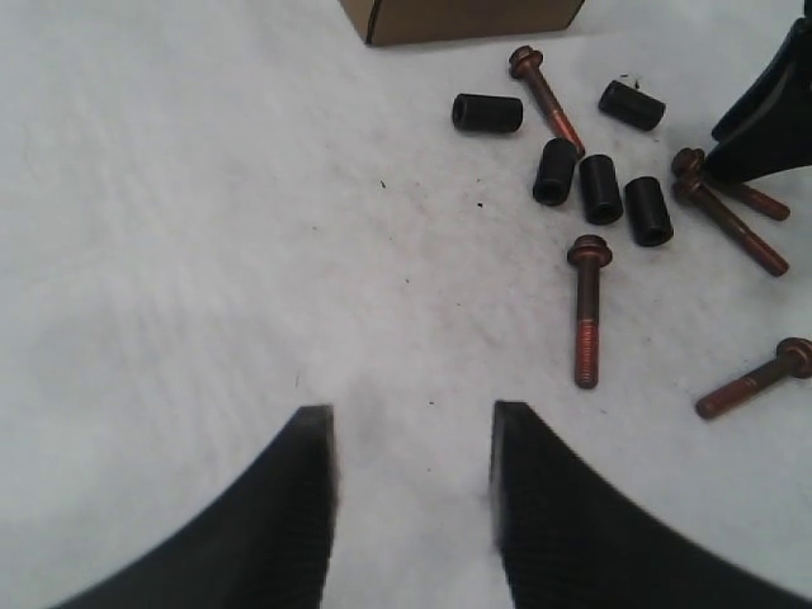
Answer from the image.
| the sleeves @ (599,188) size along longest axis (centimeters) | 4 |
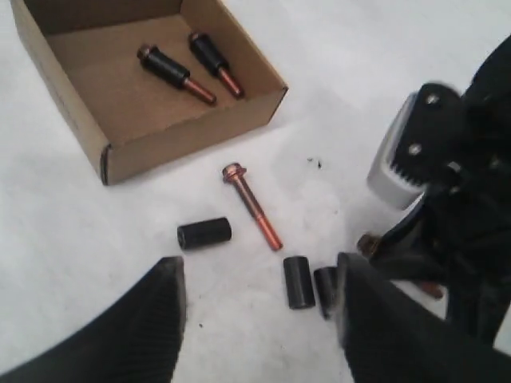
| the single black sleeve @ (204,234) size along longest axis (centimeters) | 4 |
